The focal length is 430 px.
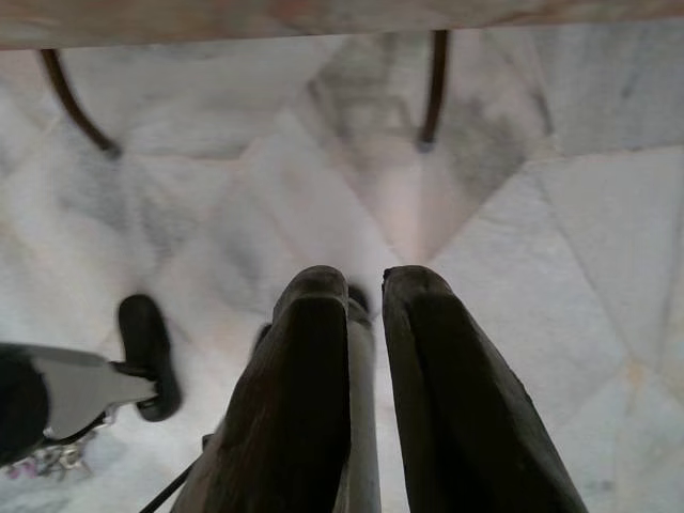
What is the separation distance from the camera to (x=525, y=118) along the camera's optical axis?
2.060 ft

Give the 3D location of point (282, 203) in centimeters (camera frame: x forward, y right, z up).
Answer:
(63.6, -8.6, 7.1)

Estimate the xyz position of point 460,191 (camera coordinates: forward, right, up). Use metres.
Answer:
(0.633, 0.175, 0.088)

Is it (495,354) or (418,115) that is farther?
(418,115)

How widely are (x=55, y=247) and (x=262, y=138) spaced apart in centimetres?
36.1

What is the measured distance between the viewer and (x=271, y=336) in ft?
0.235

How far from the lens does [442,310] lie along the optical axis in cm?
7.2

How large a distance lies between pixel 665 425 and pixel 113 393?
0.786m

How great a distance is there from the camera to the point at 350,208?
2.075ft

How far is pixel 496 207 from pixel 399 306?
23.66 inches

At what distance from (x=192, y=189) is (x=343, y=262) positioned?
24.8 cm

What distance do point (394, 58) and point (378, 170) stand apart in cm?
16.2

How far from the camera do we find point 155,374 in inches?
24.68

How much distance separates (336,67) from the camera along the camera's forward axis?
0.619 meters

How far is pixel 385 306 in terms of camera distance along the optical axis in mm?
89

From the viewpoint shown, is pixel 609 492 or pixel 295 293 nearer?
pixel 295 293

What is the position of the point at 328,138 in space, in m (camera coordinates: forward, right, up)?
(0.627, -0.018, 0.165)

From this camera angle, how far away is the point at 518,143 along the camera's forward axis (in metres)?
0.630

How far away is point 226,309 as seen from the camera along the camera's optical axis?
65.0 cm

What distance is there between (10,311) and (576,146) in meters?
0.895
